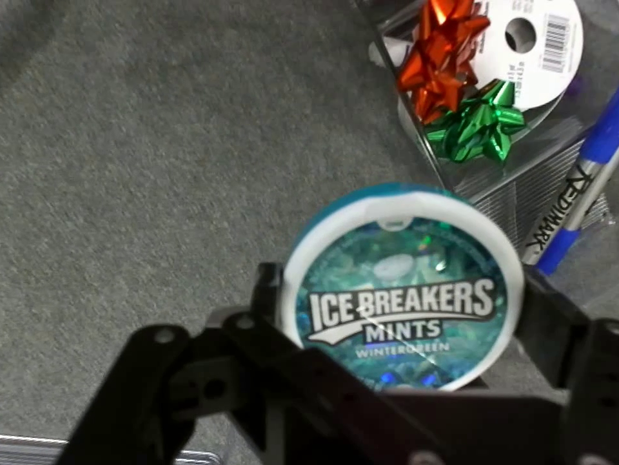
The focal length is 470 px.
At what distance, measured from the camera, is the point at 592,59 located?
1.010 ft

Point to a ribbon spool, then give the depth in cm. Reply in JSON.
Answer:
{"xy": [550, 58], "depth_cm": 27.5}

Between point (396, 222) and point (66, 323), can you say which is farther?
point (66, 323)

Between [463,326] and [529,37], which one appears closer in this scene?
[463,326]

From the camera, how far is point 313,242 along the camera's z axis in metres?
0.143

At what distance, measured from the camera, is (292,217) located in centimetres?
31.7

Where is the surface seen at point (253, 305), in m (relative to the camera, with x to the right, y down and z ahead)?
(-0.016, 0.020, 0.131)

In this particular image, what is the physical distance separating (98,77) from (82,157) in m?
0.048

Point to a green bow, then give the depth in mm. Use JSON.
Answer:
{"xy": [483, 123], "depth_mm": 262}

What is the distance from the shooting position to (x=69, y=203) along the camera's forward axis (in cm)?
29.0

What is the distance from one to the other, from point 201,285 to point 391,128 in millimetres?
164

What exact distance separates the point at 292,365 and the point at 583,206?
0.281m

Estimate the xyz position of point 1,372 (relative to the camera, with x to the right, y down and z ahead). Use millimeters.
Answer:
(-206, 94, 318)

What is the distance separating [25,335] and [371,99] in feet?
0.894

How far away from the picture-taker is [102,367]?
0.330 m

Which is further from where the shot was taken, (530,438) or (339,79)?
(339,79)

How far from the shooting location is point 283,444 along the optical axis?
100 millimetres

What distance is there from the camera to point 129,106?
0.910ft

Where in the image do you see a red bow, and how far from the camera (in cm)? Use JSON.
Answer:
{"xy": [440, 61], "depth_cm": 24.0}

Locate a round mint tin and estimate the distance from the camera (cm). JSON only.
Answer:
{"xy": [402, 258], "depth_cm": 14.6}

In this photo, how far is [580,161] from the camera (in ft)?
0.950
